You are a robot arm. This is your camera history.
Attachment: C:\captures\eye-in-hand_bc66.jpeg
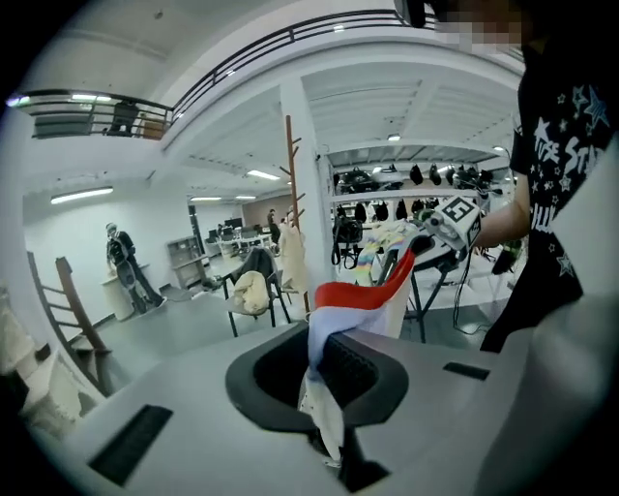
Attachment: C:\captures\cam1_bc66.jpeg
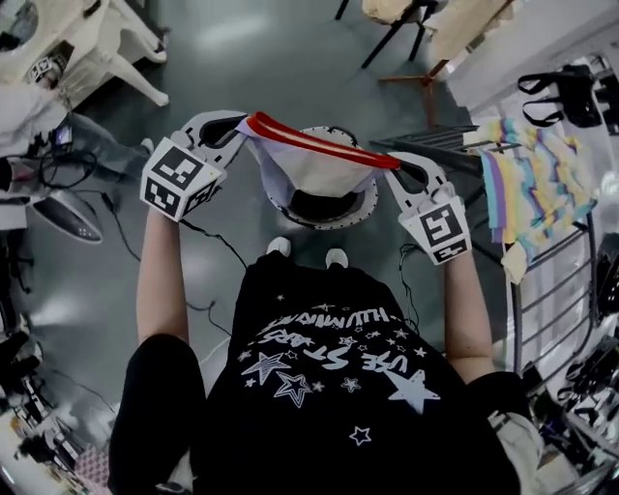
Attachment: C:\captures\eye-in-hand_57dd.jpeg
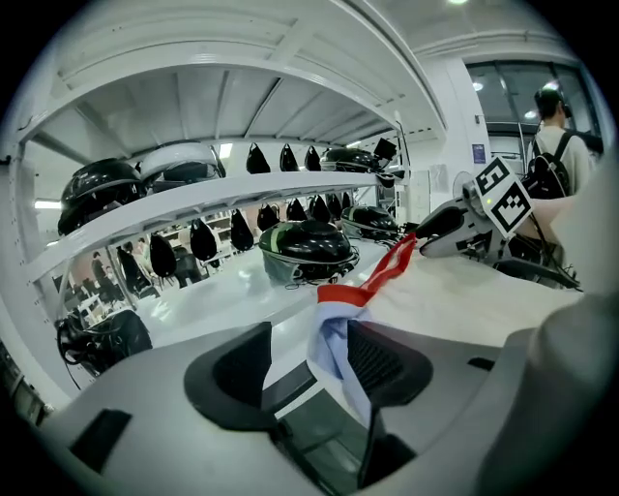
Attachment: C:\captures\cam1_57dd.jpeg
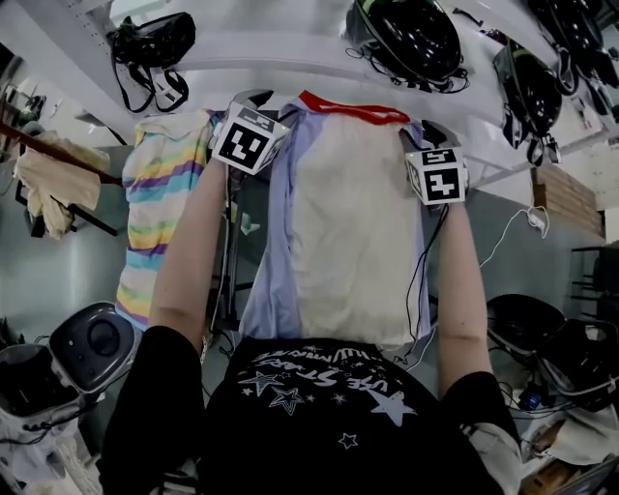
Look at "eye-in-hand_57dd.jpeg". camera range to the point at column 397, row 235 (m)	0.98
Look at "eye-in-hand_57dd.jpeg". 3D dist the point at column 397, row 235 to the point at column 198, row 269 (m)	2.77
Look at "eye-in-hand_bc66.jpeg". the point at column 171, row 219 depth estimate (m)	2.70
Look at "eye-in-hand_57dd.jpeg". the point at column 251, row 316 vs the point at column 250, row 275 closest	point at column 251, row 316
